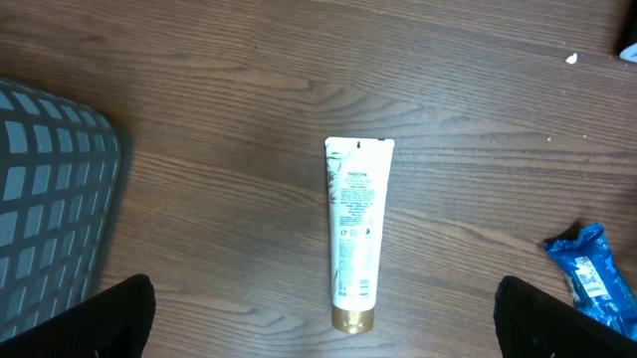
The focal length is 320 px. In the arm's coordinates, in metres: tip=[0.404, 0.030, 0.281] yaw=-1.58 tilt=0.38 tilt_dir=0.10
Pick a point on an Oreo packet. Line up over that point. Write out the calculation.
Oreo packet: pixel (600, 289)
Where the gripper would land: (330, 192)
Error right in the image ≈ 0.289 m
Error up in the image ≈ -0.096 m
Image right, in the arm's axes = (cos(yaw), sin(yaw)) = (cos(-1.58), sin(-1.58)) = (-0.009, -1.000)
Image up, in the arm's axes = (-sin(yaw), cos(yaw)) = (1.000, -0.009)
Move = error right × image right + error up × image up = 0.289 × (-0.009, -1.000) + (-0.096) × (1.000, -0.009) = (-0.099, -0.288) m
Target = tip + move = (0.404, 0.030) + (-0.099, -0.288) = (0.305, -0.258) m
Length of the move = √((-0.099)² + (-0.288)²) = 0.305 m
Lined up before moving (within 0.02 m)? 0.305 ≥ 0.02, so no
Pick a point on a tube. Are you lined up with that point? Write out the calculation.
Tube: pixel (359, 157)
Where the gripper would land: (330, 192)
Error right in the image ≈ 0.032 m
Error up in the image ≈ 0.039 m
Image right, in the arm's axes = (cos(yaw), sin(yaw)) = (cos(-1.58), sin(-1.58)) = (-0.009, -1.000)
Image up, in the arm's axes = (-sin(yaw), cos(yaw)) = (1.000, -0.009)
Move = error right × image right + error up × image up = 0.032 × (-0.009, -1.000) + 0.039 × (1.000, -0.009) = (0.039, -0.032) m
Target = tip + move = (0.404, 0.030) + (0.039, -0.032) = (0.443, -0.002) m
Length of the move = √(0.039² + (-0.032)²) = 0.050 m
Lined up (within 0.02 m)? 0.050 ≥ 0.02, so no
